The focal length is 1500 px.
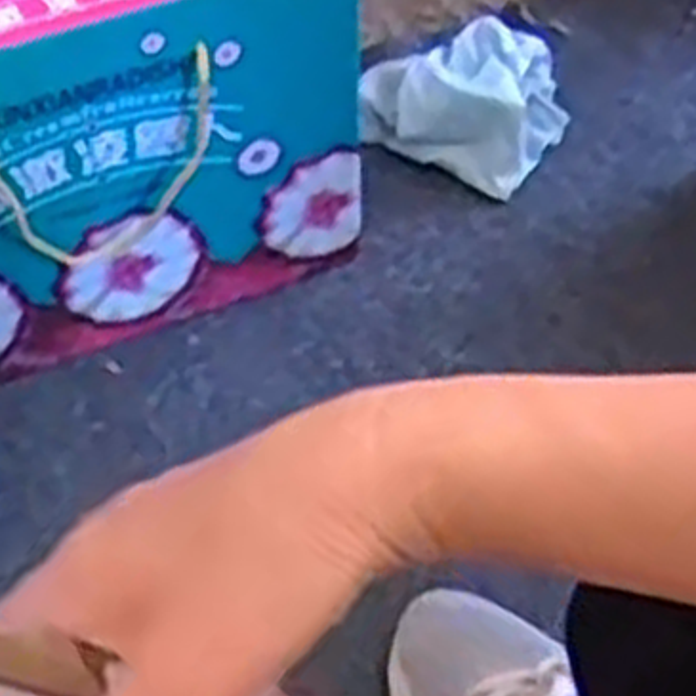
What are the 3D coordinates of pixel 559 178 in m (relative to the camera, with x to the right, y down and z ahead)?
(0.155, -0.124, 1.097)

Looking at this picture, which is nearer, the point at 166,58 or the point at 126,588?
the point at 126,588

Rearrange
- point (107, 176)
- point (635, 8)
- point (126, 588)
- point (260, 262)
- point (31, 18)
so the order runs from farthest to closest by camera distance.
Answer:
point (635, 8)
point (260, 262)
point (107, 176)
point (31, 18)
point (126, 588)

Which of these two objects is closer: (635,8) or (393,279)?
(393,279)

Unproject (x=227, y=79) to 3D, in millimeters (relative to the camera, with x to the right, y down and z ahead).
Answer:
(-71, -158, 874)

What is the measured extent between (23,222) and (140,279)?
0.12 meters

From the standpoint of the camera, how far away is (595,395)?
1.064 feet

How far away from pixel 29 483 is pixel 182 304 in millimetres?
171

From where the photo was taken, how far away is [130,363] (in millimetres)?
1004

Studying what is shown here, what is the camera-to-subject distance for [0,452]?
36.97 inches

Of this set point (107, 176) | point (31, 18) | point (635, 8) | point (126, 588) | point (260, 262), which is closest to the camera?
point (126, 588)

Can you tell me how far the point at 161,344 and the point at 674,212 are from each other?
381 millimetres

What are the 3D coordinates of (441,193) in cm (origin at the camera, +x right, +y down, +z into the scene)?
(6.8, -11.3, 109.1)

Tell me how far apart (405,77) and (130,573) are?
81.6cm

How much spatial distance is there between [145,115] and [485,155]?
31.3 cm

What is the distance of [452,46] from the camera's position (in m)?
1.15

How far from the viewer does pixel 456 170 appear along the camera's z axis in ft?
3.60

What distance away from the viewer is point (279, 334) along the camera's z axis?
1.01 metres

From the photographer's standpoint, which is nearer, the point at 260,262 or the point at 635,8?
the point at 260,262

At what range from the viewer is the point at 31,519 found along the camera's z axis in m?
0.91

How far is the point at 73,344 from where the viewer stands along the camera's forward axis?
3.231 ft

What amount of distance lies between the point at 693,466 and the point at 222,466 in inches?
4.05

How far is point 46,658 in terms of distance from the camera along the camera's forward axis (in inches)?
14.01
